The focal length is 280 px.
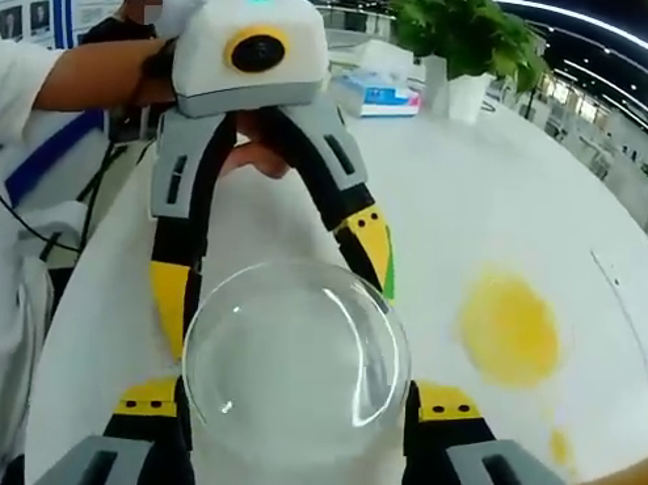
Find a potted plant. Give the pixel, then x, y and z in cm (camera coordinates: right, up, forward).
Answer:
[463, 36], at (25.9, 37.1, 35.1)

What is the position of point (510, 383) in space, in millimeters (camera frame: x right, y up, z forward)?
(119, -86, 128)

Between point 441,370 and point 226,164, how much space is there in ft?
0.592

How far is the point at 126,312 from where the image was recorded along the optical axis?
13.4 centimetres

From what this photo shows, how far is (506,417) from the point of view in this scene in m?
0.112

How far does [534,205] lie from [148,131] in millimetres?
1298

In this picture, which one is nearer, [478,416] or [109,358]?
[478,416]

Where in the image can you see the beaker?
(297, 363)

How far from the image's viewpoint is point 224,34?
0.085 m

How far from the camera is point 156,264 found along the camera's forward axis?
0.110m

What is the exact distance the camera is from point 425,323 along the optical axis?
158 millimetres

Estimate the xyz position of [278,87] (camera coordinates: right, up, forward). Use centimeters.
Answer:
(-2.2, 7.9, 12.4)

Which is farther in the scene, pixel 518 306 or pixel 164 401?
pixel 518 306

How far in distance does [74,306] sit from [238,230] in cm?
13.5

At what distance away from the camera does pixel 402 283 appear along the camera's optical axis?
0.179m

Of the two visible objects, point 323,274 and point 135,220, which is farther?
point 135,220

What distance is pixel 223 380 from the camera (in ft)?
0.354

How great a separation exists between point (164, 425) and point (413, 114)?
1.755 feet

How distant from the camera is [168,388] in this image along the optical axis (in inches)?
3.09
